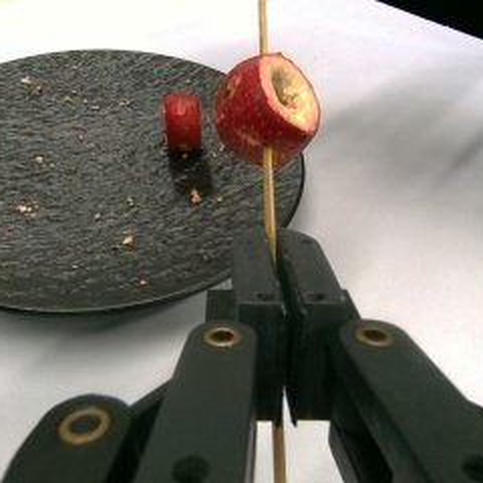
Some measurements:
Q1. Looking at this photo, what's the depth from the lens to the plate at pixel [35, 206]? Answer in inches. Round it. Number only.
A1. 8

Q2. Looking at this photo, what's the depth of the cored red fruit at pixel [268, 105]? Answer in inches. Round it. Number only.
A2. 4

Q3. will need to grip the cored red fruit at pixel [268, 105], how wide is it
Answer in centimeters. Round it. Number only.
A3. 3

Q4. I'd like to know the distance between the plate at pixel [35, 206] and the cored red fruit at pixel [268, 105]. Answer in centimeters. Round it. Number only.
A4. 15

